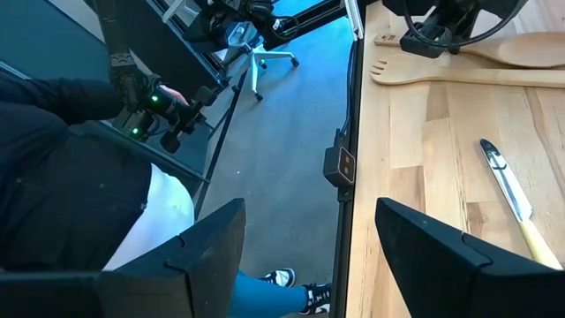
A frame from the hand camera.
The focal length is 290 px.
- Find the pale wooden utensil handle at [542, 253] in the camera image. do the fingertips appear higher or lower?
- higher
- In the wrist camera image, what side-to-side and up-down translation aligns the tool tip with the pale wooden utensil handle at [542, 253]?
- 9.1 in right / 4.8 in down
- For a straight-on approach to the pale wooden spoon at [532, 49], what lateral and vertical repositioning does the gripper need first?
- 12.2 in right / 2.4 in up
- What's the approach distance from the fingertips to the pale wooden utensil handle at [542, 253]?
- 4.9 in
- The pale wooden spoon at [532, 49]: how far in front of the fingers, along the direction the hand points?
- 11.8 in
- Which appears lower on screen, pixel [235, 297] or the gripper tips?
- pixel [235, 297]
